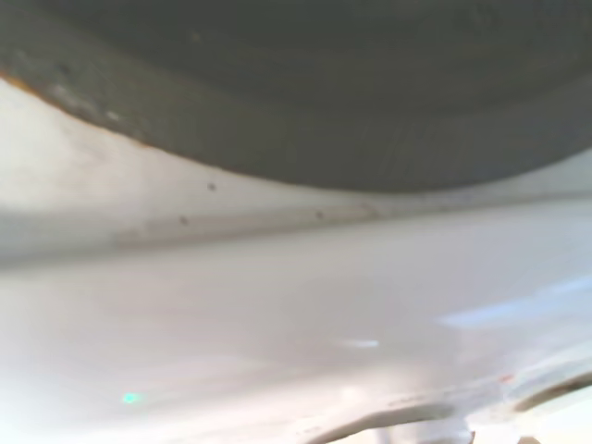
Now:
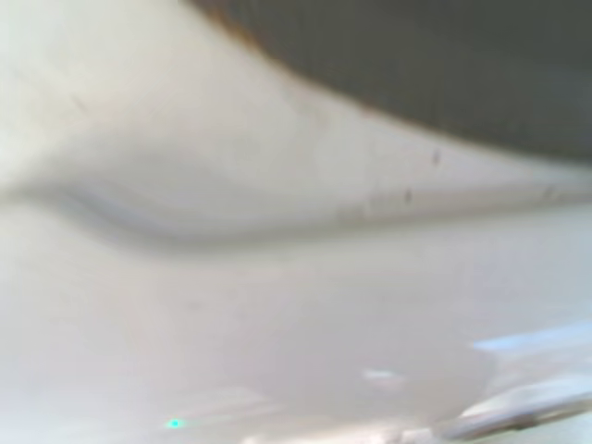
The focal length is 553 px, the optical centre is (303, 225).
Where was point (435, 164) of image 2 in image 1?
[212, 191]
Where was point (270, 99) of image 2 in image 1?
[47, 134]
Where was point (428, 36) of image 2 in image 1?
[195, 77]
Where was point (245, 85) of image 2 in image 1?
[23, 122]
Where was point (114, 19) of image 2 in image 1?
out of view
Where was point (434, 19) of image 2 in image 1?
[200, 63]
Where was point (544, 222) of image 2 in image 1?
[309, 242]
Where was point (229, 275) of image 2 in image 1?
out of view
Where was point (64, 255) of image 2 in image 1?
out of view
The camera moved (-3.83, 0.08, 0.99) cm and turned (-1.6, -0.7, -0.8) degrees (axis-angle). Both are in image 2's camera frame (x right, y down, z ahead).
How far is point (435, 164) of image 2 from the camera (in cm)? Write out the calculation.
Match in image 1: (212, 191)
Lens distortion: small
Without the rotation = (212, 191) rotated by (1.6, 0.7, 0.8) degrees = (219, 174)
Parallax in x = 219 - 435 = -216 px
Pixels from centre = 219 - 303 = -84 px
Depth = (focal length * move right - pixels from centre * move ahead) / parallax = (553 * (-3.83) - (-84) * 0.99) / (-216) = (-2117.99 - (-83.16)) / (-216) = -2034.83 / (-216) = 9.4 cm
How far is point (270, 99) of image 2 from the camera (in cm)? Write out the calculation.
Match in image 1: (47, 134)
Lens distortion: small
Without the rotation = (47, 134) rotated by (1.6, 0.7, 0.8) degrees = (55, 115)
Parallax in x = 55 - 270 = -215 px
Pixels from centre = 55 - 303 = -248 px
Depth = (focal length * move right - pixels from centre * move ahead) / parallax = (553 * (-3.83) - (-248) * 0.99) / (-215) = (-2117.99 - (-245.52)) / (-215) = -1872.47 / (-215) = 8.7 cm
